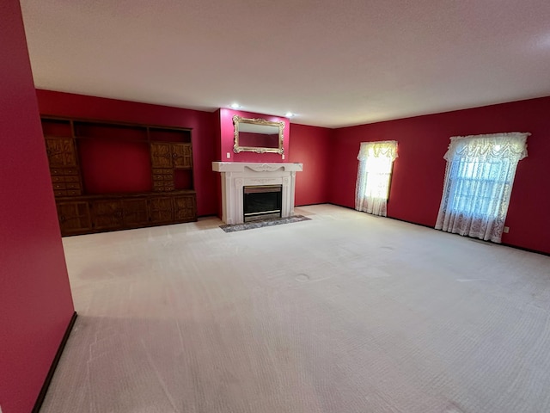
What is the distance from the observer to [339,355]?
1608mm

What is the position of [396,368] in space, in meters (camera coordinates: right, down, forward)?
(0.84, 1.12, 1.51)

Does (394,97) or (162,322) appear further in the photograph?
(394,97)

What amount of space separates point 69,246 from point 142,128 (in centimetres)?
252

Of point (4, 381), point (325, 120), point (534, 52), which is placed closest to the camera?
point (4, 381)

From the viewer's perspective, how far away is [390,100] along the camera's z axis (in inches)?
144

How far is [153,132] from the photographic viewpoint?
184 inches

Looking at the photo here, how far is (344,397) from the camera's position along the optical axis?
4.33 ft

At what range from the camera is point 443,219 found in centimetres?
463

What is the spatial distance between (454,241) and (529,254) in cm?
95

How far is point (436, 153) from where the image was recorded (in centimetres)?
462

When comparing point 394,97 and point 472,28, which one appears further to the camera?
point 394,97

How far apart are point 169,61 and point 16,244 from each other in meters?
2.20

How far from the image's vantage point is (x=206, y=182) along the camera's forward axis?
5344mm

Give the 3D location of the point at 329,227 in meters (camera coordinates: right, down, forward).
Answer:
(1.19, 0.46, 4.77)

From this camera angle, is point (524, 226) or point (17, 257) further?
point (524, 226)

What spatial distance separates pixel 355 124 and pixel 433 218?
314 cm

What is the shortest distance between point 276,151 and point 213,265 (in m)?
3.42

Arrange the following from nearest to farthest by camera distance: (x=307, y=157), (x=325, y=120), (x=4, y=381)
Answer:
1. (x=4, y=381)
2. (x=325, y=120)
3. (x=307, y=157)

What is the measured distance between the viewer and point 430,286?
2.53m

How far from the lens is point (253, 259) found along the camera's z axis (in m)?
3.16

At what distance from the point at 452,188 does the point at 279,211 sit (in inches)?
146

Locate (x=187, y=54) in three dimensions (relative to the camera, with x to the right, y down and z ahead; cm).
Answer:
(-90, -157, 225)
